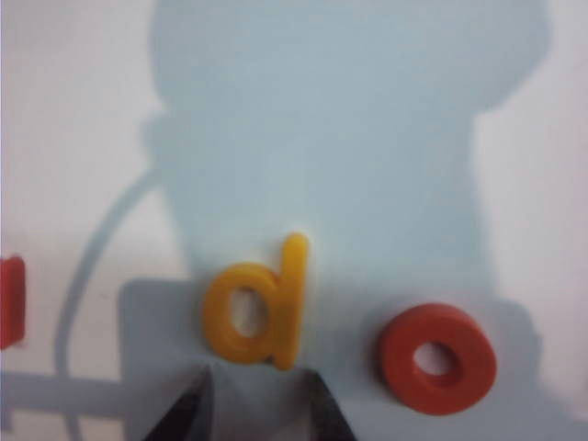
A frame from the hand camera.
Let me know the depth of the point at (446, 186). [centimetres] Approx. 9.0 cm
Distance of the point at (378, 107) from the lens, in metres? Approx. 0.089 m
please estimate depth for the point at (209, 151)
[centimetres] Approx. 9.4 cm
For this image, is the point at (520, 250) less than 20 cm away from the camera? Yes
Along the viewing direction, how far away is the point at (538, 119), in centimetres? Approx. 8.6 cm
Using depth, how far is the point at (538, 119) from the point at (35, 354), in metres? Approx. 0.132 m
